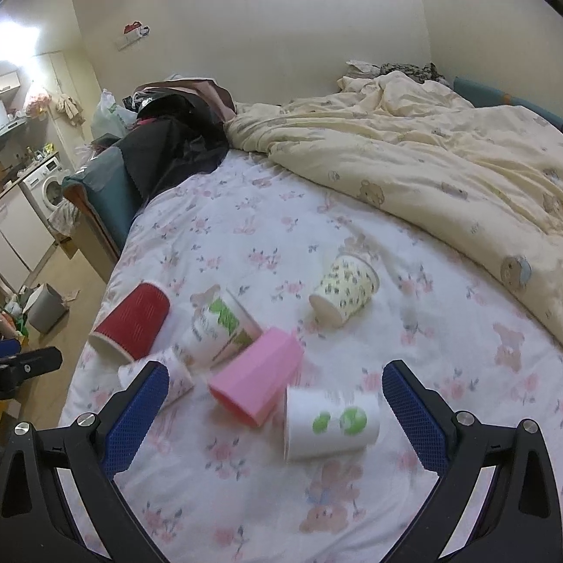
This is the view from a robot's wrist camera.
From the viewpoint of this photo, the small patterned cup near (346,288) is 12 inches away.
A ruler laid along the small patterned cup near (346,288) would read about 4 inches.
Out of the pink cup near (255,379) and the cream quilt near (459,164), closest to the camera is the pink cup.
